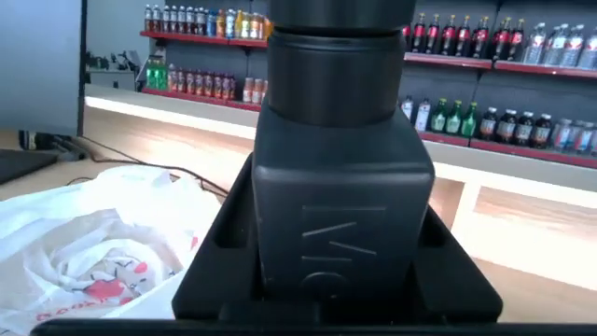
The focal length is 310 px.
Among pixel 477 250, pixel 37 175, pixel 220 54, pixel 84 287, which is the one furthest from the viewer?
pixel 220 54

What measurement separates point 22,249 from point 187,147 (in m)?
0.337

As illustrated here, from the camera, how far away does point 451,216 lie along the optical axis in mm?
465

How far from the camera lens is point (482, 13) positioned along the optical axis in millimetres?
1646

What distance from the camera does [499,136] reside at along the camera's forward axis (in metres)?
1.704

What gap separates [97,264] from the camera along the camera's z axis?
369 millimetres

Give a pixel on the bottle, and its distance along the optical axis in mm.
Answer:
(453, 119), 1764 mm

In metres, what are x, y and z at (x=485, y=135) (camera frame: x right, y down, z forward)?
(1.093, -0.192, 1.737)

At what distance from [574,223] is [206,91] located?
2069mm

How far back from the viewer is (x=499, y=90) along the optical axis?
1.769 metres

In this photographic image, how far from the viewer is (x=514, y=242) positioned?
453 mm

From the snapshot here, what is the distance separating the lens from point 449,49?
168.7 centimetres

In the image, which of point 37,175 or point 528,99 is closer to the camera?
point 37,175

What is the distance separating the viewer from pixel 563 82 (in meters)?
1.636

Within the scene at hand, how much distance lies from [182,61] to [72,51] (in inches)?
77.68

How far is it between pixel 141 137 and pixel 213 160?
0.193 m

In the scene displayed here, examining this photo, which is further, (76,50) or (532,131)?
(532,131)

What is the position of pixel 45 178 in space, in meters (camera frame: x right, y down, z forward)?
(-0.508, 0.019, 0.615)
